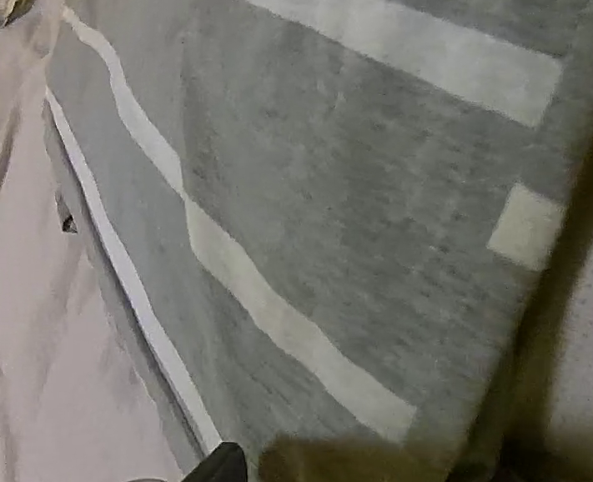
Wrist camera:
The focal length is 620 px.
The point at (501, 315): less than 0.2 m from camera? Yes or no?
yes

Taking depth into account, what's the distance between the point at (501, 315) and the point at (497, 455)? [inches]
1.2 in

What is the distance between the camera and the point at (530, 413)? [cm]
11.8 cm

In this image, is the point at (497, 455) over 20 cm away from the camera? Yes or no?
no

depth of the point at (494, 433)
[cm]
11.7 cm

